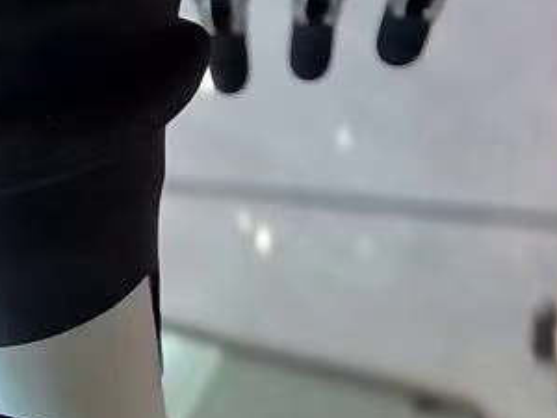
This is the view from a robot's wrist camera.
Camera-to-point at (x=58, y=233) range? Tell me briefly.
Approximately 7 centimeters.
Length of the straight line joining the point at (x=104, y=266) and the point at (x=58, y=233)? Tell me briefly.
It comes to 1 centimeter.
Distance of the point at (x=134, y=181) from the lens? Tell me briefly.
That's 7 centimeters.
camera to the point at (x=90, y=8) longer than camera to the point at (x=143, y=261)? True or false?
false
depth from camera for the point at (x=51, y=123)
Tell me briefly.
Somewhere near 5 centimeters.
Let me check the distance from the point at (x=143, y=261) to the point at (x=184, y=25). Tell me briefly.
About 3 centimeters apart.
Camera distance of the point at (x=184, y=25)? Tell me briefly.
Close to 6 centimeters.
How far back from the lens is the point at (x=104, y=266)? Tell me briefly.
The point at (x=104, y=266) sits about 7 centimeters away.
